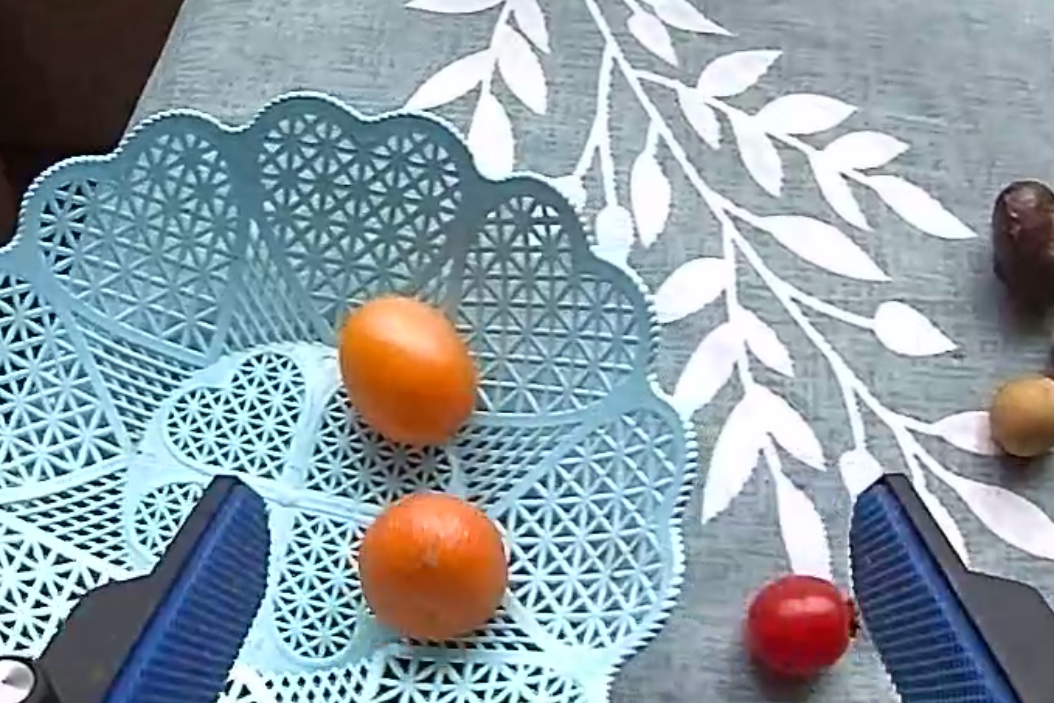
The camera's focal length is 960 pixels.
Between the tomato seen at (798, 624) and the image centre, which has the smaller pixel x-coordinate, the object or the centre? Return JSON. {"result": "the centre"}
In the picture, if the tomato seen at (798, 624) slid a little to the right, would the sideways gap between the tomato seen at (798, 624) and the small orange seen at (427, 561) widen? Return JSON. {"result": "yes"}
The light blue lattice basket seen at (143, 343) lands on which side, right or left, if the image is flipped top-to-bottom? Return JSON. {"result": "left"}
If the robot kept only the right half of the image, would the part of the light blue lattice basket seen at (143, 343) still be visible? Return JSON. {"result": "no"}
